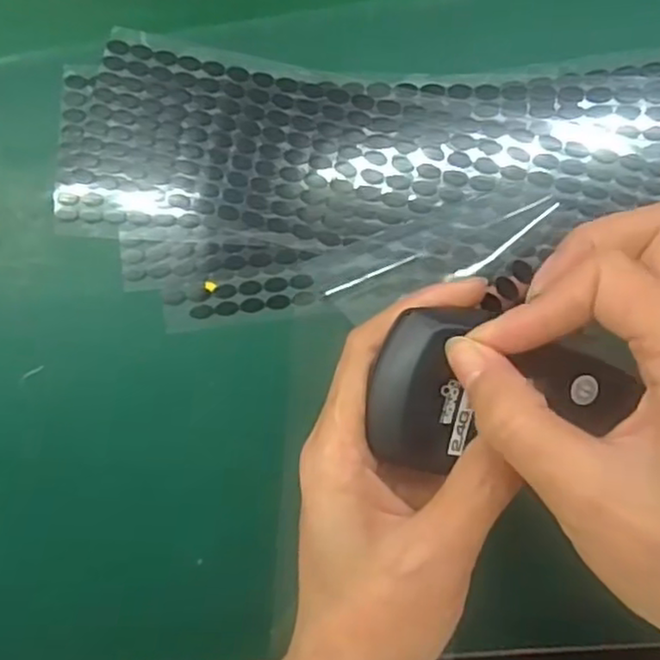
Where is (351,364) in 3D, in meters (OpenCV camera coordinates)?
(0.008, 0.011, 0.232)

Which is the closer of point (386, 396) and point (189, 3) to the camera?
point (386, 396)

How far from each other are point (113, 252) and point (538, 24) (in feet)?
0.720

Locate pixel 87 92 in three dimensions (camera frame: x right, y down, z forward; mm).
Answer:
(-115, -114, 331)

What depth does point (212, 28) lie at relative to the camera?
0.326 meters

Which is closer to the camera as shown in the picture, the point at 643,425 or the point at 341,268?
the point at 643,425

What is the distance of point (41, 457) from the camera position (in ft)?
1.110

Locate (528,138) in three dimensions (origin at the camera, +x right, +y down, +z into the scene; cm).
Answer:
(8.8, -8.5, 29.7)

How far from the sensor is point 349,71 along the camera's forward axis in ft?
1.020

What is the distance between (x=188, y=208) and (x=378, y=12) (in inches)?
4.92

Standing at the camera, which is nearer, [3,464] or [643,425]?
[643,425]

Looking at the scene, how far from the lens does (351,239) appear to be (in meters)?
0.312

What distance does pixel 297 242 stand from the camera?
318 mm

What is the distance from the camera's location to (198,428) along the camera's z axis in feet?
1.090

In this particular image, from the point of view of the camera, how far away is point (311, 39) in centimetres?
31.6

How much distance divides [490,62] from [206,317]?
0.173 metres

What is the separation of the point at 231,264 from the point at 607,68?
0.620 ft

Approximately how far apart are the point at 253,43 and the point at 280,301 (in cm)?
12.3

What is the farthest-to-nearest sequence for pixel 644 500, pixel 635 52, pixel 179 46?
pixel 179 46 > pixel 635 52 > pixel 644 500

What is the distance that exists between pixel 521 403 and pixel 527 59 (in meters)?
0.178

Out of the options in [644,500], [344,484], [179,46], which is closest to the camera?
[644,500]

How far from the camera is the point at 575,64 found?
0.294 m

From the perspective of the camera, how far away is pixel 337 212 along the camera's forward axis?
313mm
